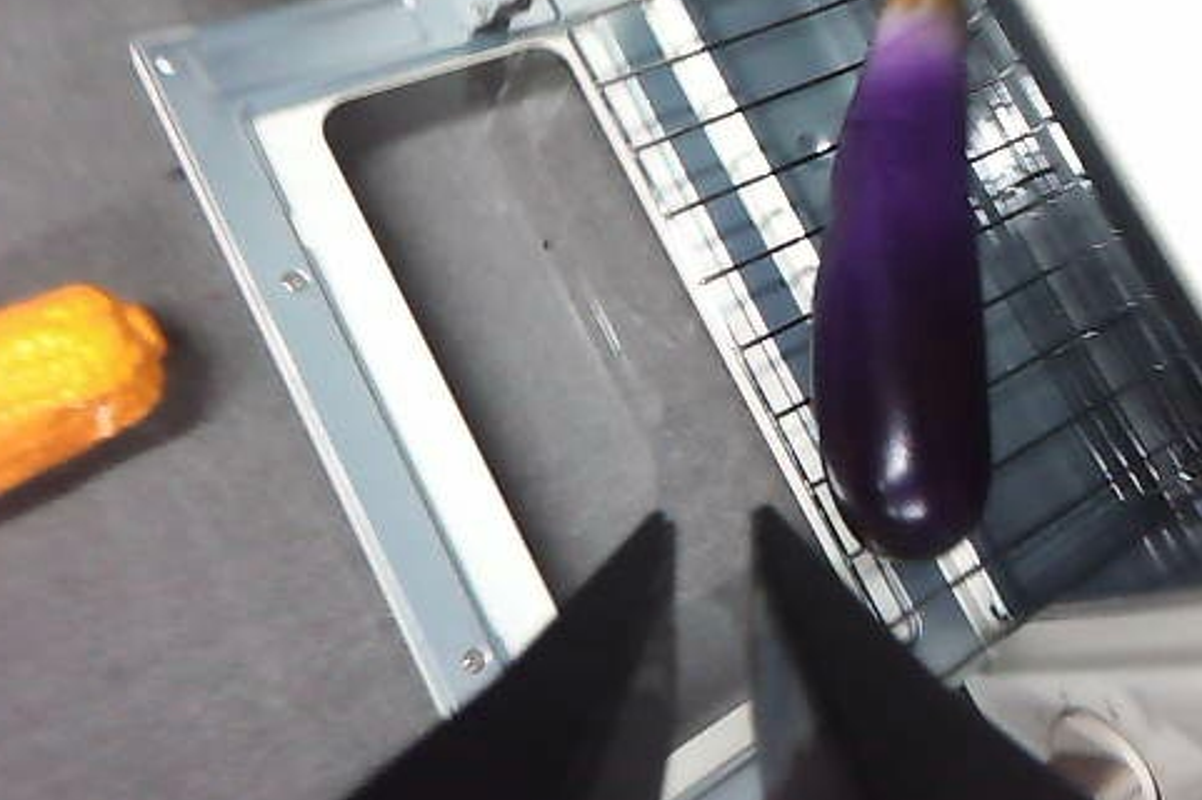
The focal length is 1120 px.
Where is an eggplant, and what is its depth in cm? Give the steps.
Location: (898, 293)
Edge pixels: (822, 250), (977, 244)
Size in the image = √((977 - 822)² + (250 - 244)²) = 155 px
True size ≈ 4.5 cm
Depth = focal length × true size / size in the image = 1120 × 4.5 / 155 = 32.5 cm
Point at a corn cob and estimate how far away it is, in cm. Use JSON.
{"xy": [13, 401], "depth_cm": 29.5}
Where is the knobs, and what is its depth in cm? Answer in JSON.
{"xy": [1105, 768], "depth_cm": 32.6}
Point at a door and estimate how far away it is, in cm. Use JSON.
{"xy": [361, 406], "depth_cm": 33.4}
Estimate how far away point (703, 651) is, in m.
0.386
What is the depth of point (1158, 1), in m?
0.265
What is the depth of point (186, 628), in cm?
32.9
